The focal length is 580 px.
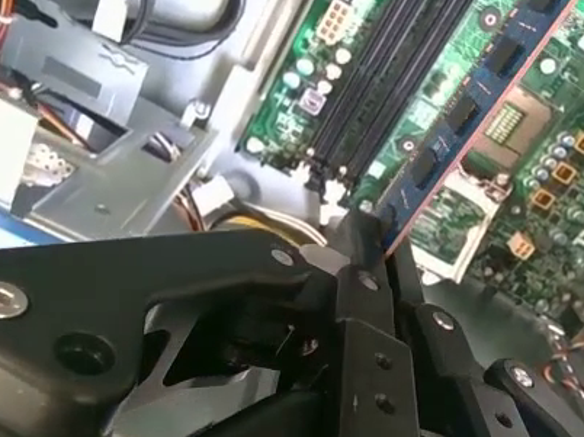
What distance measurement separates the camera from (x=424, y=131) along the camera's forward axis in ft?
1.03

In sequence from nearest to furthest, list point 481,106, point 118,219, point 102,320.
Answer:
1. point 102,320
2. point 481,106
3. point 118,219

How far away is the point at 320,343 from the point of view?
100 millimetres

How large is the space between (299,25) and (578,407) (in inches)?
9.81

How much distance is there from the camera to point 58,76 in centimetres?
27.8

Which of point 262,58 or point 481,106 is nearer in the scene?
point 481,106

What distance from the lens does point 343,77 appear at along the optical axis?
0.984ft

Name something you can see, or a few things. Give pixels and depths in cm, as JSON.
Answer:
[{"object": "ram", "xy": [483, 83], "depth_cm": 13.6}]

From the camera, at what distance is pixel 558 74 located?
0.962ft

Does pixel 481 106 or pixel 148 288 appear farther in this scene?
pixel 481 106

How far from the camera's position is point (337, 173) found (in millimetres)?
320

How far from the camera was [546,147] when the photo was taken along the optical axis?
308 millimetres

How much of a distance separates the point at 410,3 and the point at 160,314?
24.2 cm

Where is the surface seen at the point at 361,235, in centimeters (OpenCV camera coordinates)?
(1.7, 0.4, 14.2)

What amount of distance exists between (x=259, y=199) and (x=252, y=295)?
25.1cm

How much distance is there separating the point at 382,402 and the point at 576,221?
11.39 inches

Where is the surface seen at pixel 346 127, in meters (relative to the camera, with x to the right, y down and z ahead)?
(0.030, -0.049, 0.311)

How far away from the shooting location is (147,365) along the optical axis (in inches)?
3.55
